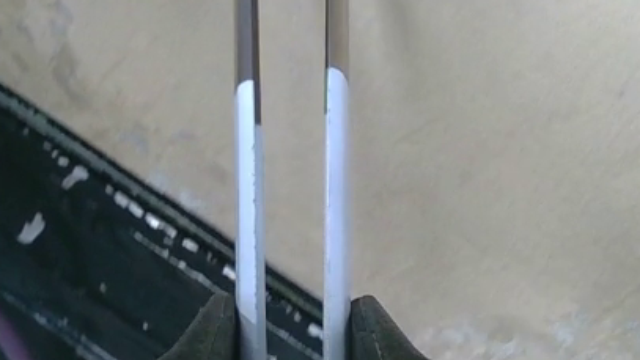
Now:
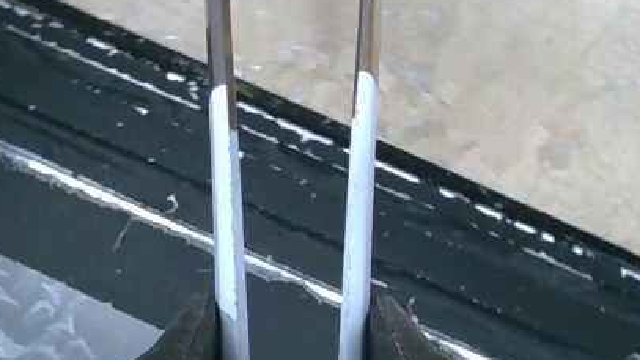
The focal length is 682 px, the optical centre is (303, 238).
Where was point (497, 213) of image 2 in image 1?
out of view
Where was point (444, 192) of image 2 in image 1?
out of view
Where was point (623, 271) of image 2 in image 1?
out of view
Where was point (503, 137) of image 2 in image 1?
out of view
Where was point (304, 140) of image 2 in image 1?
out of view
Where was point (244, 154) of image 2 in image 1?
out of view
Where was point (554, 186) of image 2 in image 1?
out of view
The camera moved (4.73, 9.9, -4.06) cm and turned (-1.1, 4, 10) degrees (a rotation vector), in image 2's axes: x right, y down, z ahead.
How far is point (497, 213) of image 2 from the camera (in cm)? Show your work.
Match in image 1: out of view, so can't triangulate
Depth: about 28.9 cm
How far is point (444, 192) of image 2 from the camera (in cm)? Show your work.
Match in image 1: out of view, so can't triangulate
Depth: about 29.0 cm
